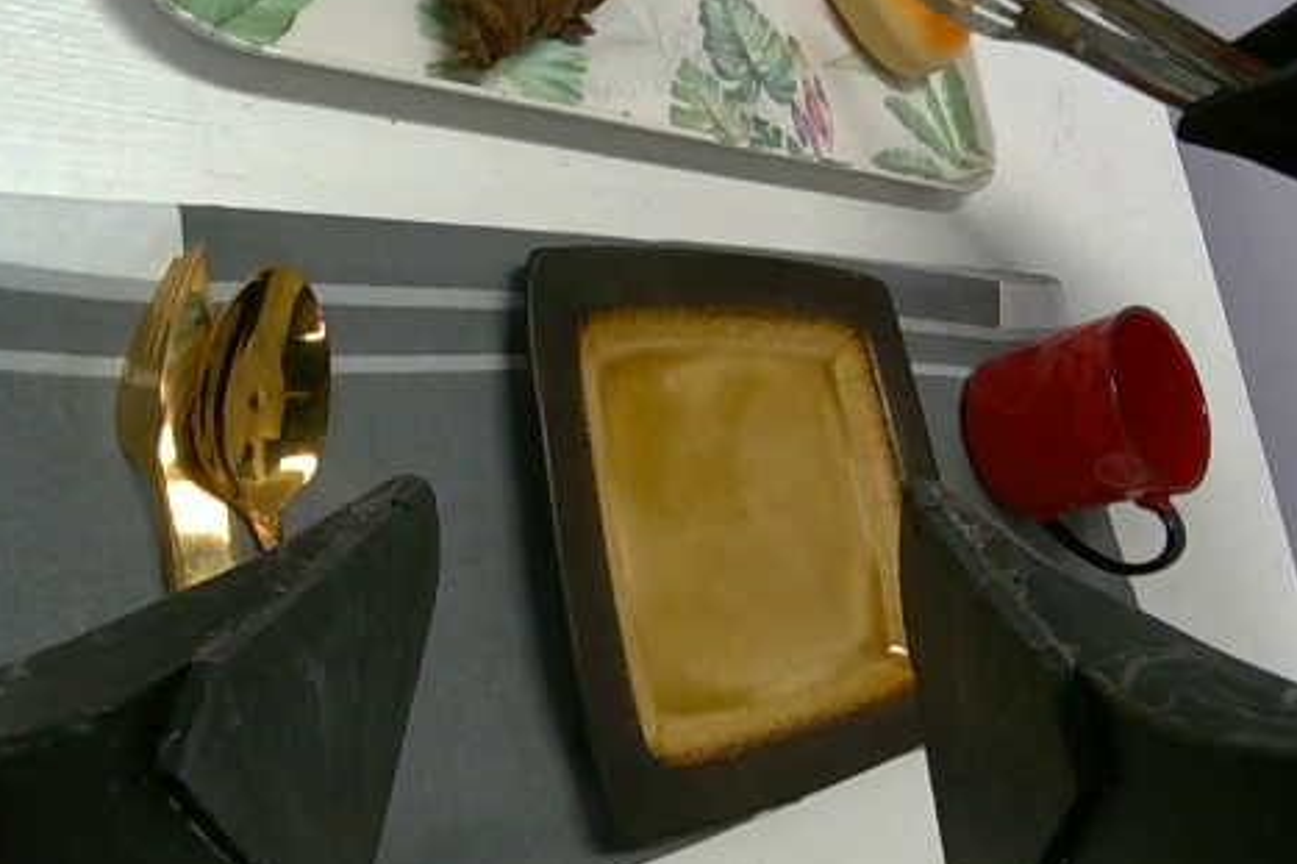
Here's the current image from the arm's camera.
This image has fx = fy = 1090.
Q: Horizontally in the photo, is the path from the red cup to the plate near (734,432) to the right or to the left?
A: Left
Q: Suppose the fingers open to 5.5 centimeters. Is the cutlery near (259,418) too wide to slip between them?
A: No
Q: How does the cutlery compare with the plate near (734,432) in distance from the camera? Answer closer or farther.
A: Closer
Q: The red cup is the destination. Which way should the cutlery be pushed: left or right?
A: Right
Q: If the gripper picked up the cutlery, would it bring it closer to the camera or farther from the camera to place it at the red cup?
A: Farther
